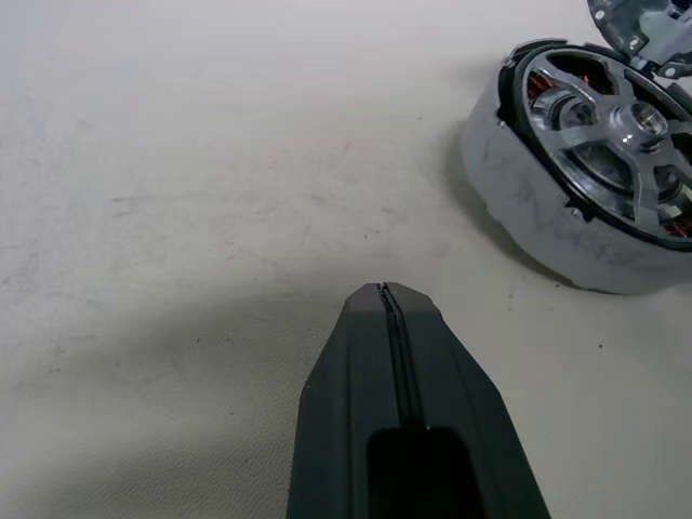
### is the camera less than 30 centimeters away from the point at 44,264
yes

### What depth does the camera see the point at 591,138 at? Give it in centimeters. Round it.
13 centimeters

### Which of these two is further from the camera: the point at 67,252, the point at 95,378?
the point at 67,252

### Depth estimate for the point at 151,318, please. Give it in centimeters. Round it.
12 centimeters

### Camera distance of the point at 500,207? Give it in centimeters. Round it.
13 centimeters

